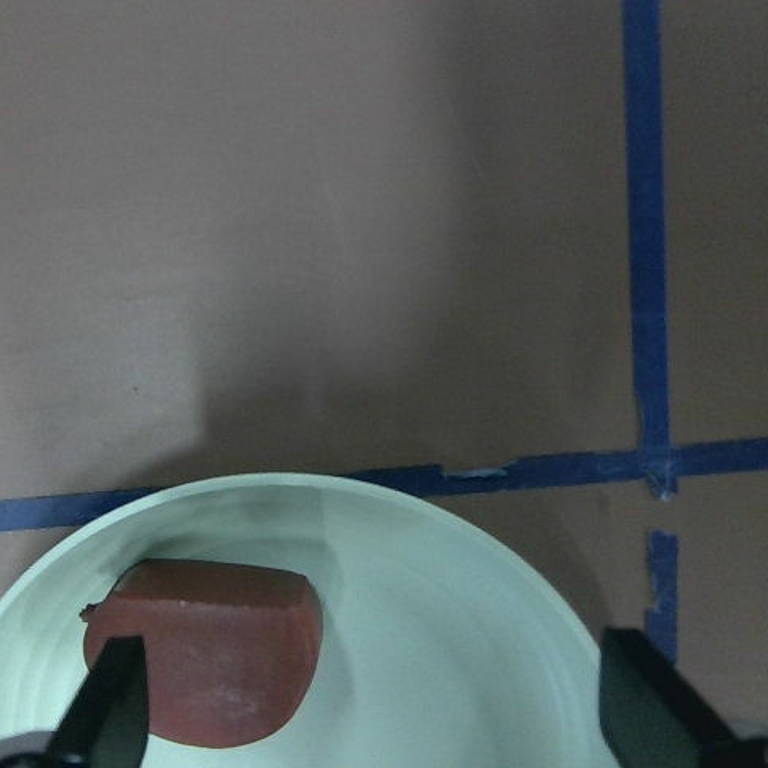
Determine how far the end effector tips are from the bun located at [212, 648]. 0.047 meters
